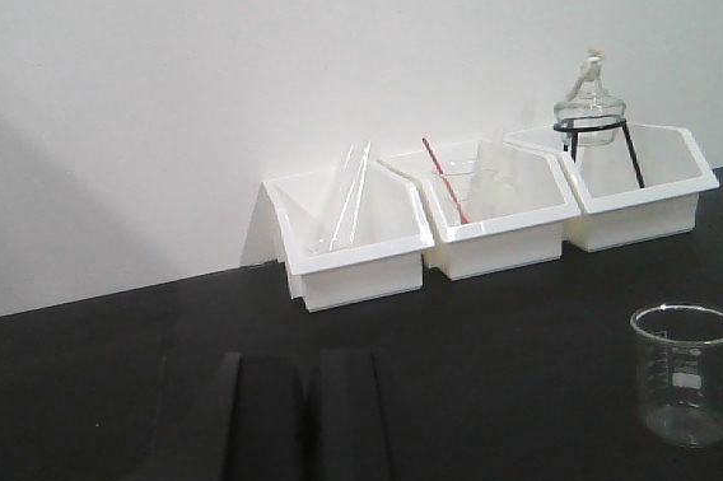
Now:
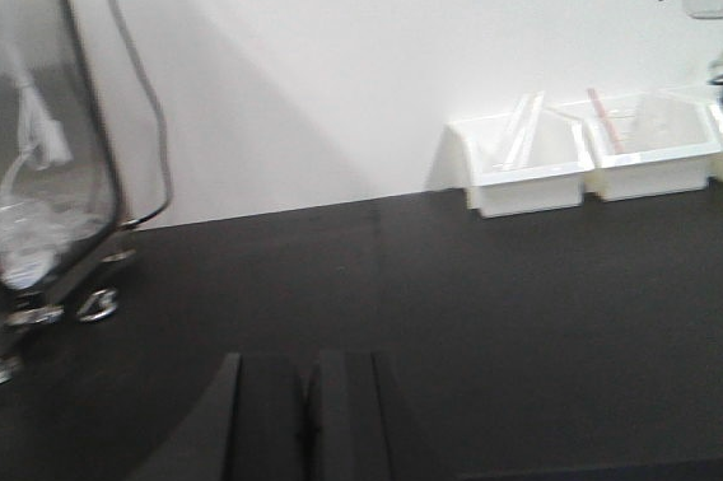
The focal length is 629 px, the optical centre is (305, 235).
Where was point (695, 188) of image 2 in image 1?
[551, 258]
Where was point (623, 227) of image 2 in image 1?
[478, 324]
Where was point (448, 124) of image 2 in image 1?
[263, 182]
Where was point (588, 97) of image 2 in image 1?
[422, 146]
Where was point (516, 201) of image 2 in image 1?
[346, 289]
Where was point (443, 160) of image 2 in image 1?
[261, 227]
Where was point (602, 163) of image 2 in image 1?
[445, 236]
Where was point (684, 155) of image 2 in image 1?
[537, 222]
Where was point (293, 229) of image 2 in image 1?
[55, 341]
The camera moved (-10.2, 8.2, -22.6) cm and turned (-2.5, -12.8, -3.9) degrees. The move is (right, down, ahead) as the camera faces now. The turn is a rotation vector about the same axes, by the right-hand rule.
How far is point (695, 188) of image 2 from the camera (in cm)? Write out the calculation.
Same point in image 1: (551, 258)
Lens distortion: small
Without the rotation = (551, 258) rotated by (2.5, 12.8, 3.9) degrees = (730, 256)
Shift in y = 256 - 188 = 68 px
Pixels from centre = 256 - 235 = 21 px
Depth = (focal length * move down - pixels from centre * move ahead) / shift = (629 * 8.2 - 21 * (-22.6)) / 68 = (5157.8 - (-474.6)) / 68 = 5632.4 / 68 = 82.8 cm
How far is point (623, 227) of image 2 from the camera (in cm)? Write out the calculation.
Same point in image 1: (478, 324)
Lens distortion: small
Without the rotation = (478, 324) rotated by (2.5, 12.8, 3.9) degrees = (634, 321)
Shift in y = 321 - 227 = 94 px
Pixels from centre = 321 - 235 = 86 px
Depth = (focal length * move down - pixels from centre * move ahead) / shift = (629 * 8.2 - 86 * (-22.6)) / 94 = (5157.8 - (-1943.6)) / 94 = 7101.4 / 94 = 75.5 cm
